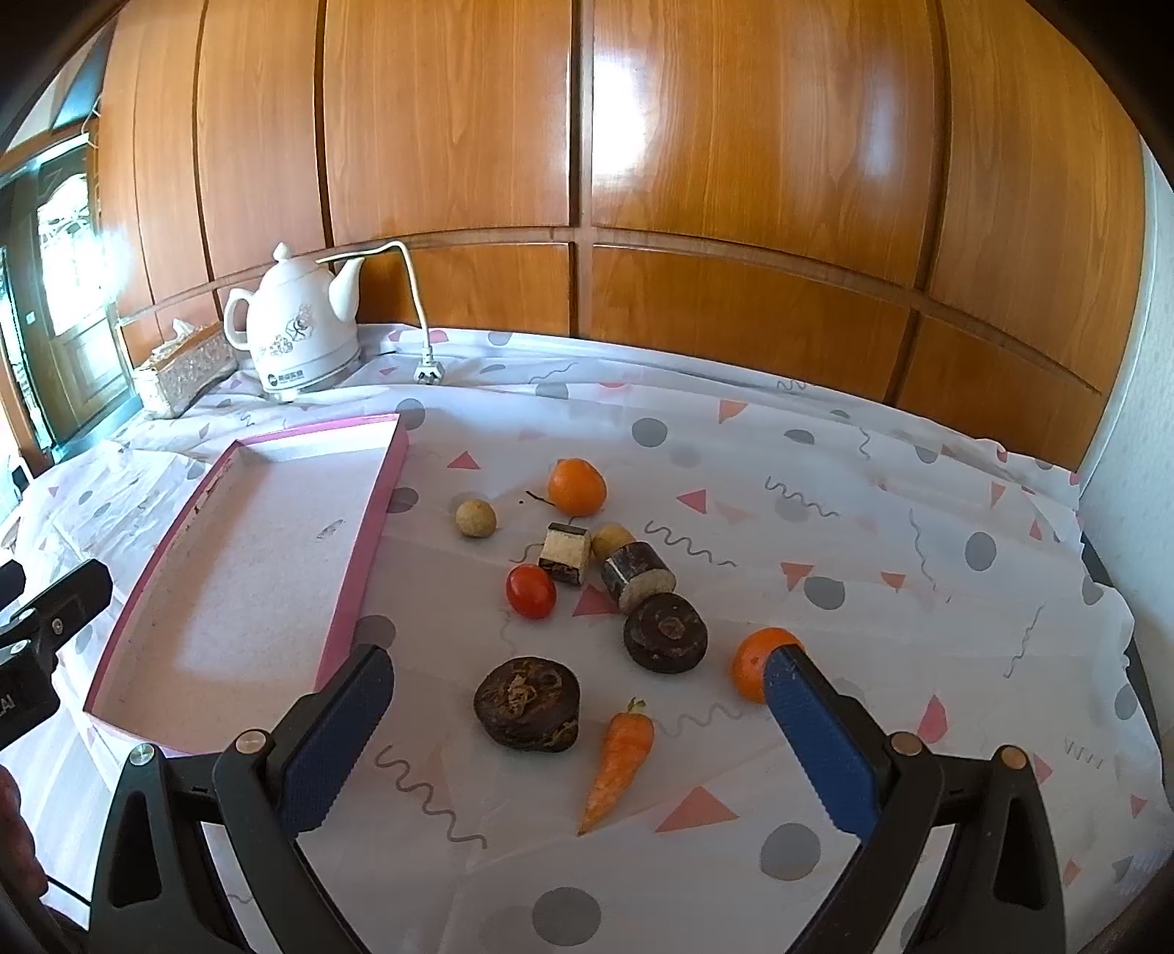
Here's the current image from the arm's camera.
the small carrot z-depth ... 172 mm.
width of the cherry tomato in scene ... 28 mm.
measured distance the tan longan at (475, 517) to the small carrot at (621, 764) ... 175 mm.
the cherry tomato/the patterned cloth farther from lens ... The patterned cloth.
